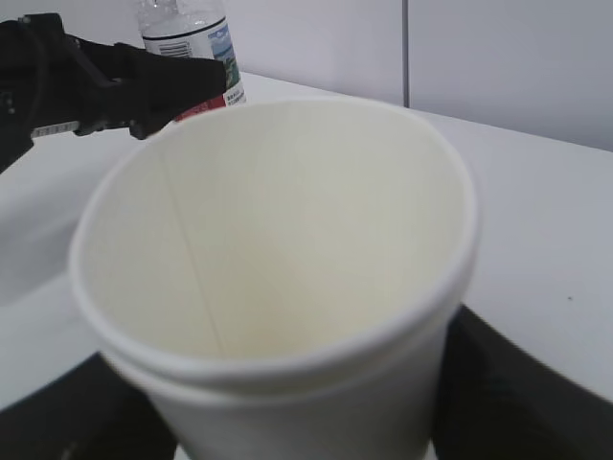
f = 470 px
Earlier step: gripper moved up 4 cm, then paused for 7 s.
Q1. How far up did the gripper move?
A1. The gripper moved up 4 cm.

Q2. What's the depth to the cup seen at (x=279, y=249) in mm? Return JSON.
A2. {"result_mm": 131}

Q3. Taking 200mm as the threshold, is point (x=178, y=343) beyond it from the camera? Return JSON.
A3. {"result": false}

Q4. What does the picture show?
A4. A large, pale, round-ended object, apparently a cup, is close to the camera over a white surface, with a black gripper-like part and a clear labelled bottle behind it.

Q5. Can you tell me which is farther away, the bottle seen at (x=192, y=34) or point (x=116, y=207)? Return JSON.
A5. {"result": "bottle seen at (x=192, y=34)"}

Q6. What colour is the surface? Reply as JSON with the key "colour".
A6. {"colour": "white"}

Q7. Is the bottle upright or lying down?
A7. The bottle is upright.

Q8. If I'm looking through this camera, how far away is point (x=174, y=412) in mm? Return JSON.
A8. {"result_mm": 71}

